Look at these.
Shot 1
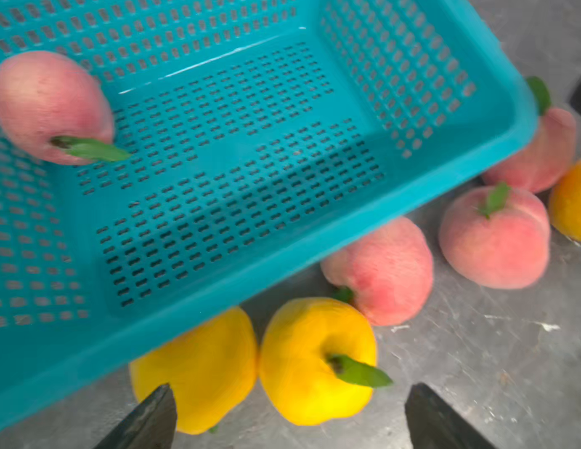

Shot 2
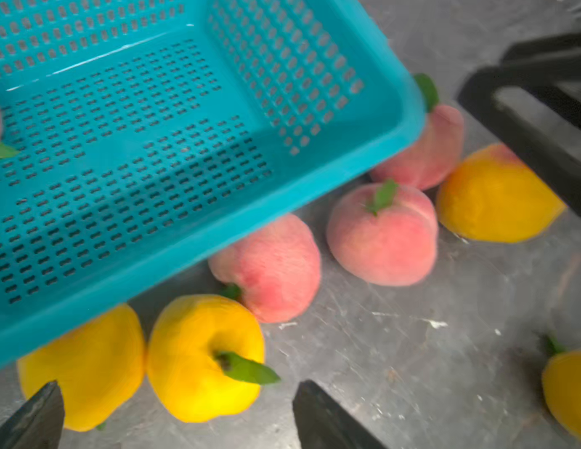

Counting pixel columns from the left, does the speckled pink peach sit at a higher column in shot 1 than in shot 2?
Yes.
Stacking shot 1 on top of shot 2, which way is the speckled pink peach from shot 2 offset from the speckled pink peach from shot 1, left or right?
Left.
